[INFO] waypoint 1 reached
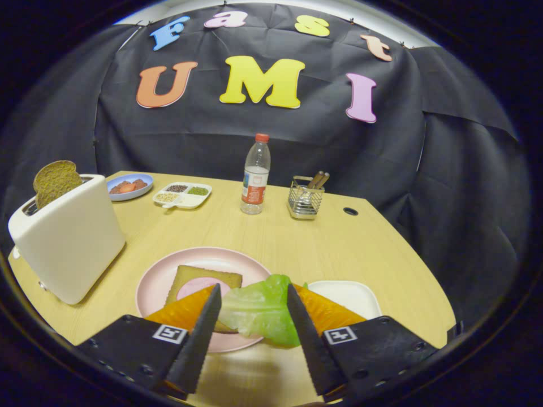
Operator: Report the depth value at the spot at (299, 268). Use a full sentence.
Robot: The distance from the camera to the spot at (299, 268) comes out to 319mm.
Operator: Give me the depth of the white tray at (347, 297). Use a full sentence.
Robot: The camera is separated from the white tray at (347, 297) by 249mm.
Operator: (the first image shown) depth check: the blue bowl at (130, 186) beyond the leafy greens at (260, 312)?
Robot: Yes.
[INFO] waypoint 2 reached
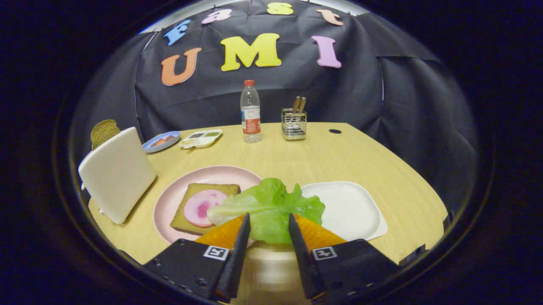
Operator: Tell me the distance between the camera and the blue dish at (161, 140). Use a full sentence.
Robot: The z-distance from the camera to the blue dish at (161, 140) is 449mm.
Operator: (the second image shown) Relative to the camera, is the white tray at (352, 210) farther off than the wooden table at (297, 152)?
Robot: No.
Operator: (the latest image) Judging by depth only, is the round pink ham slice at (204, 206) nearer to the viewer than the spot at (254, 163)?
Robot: Yes.
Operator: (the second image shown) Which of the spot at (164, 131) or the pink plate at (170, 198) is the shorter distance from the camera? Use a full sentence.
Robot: Of the spot at (164, 131) and the pink plate at (170, 198), the one in front from the camera's view is the pink plate at (170, 198).
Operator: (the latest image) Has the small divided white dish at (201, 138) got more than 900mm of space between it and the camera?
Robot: No.
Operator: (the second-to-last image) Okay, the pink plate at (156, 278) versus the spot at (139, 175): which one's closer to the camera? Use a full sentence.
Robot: Of the pink plate at (156, 278) and the spot at (139, 175), the one in front from the camera's view is the pink plate at (156, 278).
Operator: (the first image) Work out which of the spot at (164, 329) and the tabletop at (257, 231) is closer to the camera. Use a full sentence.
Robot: Between the spot at (164, 329) and the tabletop at (257, 231), the one closer to the camera is the spot at (164, 329).
